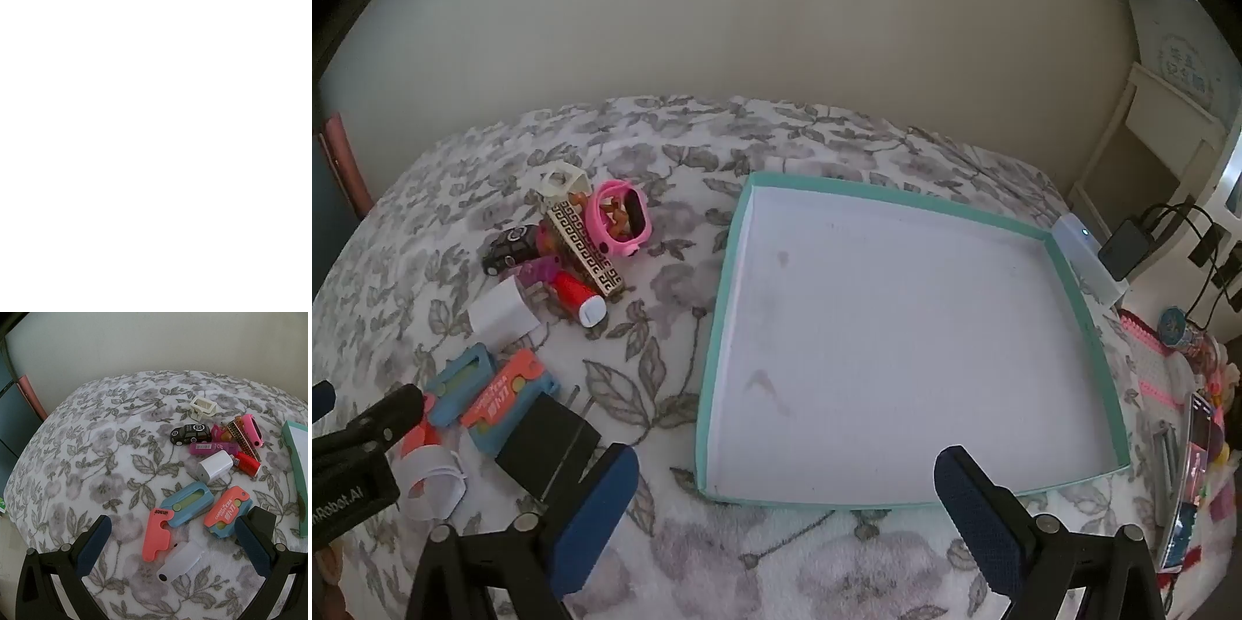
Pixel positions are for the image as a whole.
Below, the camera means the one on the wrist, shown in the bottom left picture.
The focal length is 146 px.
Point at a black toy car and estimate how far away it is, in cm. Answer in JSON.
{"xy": [191, 433], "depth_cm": 23.6}
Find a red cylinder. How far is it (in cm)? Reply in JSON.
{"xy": [247, 463], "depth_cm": 19.9}
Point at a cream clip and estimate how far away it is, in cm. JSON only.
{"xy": [202, 407], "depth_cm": 28.6}
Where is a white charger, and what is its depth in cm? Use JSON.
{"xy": [215, 466], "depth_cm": 18.2}
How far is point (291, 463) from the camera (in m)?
0.208
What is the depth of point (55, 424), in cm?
39.5
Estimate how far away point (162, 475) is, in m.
0.230
